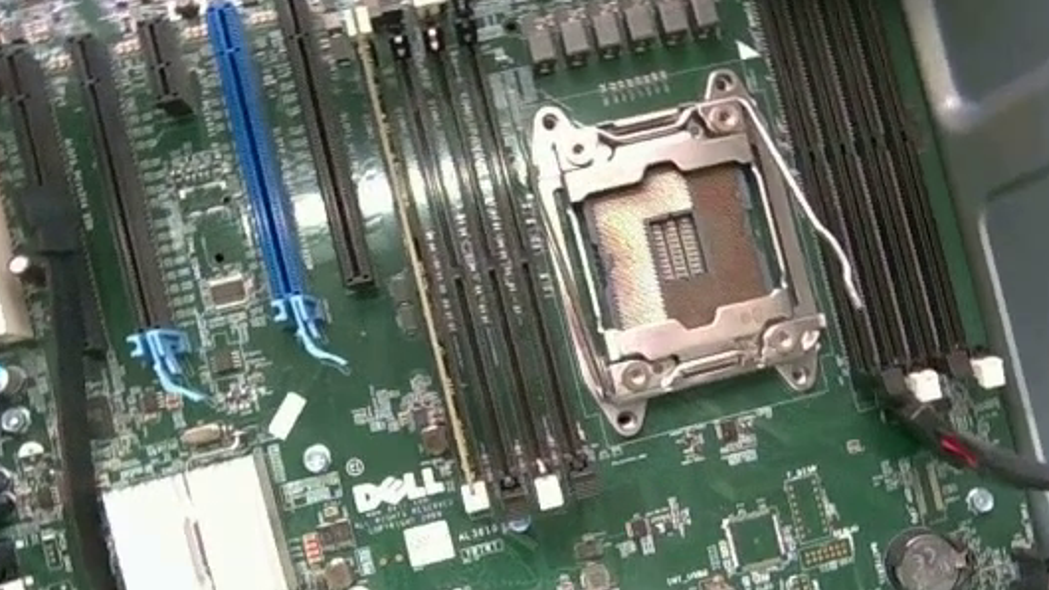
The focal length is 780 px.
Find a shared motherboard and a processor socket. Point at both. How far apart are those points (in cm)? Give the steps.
Shared motherboard: at (511, 246), depth ≈ 23.5 cm
Processor socket: at (666, 206), depth ≈ 23.9 cm
Offset in the image plane ≈ 4.9 cm
Depth offset = 23.9 - 23.5 = 0.4 cm
Total distance = √(offset in the image plane² + depth offset²) = √(4.9² + 0.4²) = 4.9 cm
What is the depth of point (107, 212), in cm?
22.6
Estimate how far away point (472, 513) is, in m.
0.236
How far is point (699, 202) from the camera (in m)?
0.240
